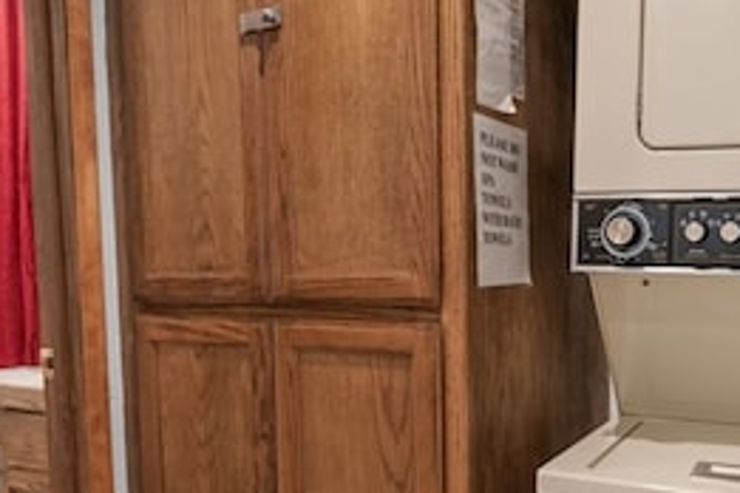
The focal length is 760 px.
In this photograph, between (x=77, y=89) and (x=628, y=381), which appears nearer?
(x=628, y=381)

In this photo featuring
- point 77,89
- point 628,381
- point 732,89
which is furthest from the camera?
point 77,89

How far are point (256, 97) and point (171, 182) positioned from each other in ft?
0.94

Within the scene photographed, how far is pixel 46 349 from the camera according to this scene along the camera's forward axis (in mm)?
1857

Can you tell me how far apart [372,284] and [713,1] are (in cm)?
78

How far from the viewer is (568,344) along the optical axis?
1.80 metres

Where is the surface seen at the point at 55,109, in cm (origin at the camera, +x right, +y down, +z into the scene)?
(-65, -28, 183)

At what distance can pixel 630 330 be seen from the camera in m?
1.44

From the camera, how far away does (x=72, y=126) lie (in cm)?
181

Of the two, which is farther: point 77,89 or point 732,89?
point 77,89

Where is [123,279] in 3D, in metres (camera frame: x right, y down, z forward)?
(-0.53, 0.08, 1.83)

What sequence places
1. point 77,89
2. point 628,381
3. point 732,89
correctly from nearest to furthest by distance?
point 732,89, point 628,381, point 77,89

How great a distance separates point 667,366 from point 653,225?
0.33m

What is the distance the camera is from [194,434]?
5.60ft

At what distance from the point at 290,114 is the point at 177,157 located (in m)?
0.31

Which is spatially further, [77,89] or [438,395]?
[77,89]

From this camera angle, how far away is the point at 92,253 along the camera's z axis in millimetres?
1823

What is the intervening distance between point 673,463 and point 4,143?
9.90 ft

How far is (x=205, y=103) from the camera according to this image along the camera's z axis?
1.70 metres

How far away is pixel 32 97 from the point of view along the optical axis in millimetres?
1844

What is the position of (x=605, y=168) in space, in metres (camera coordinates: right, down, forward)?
(0.44, -0.14, 1.35)

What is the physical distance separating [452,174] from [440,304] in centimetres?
24

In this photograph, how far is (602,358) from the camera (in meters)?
2.01
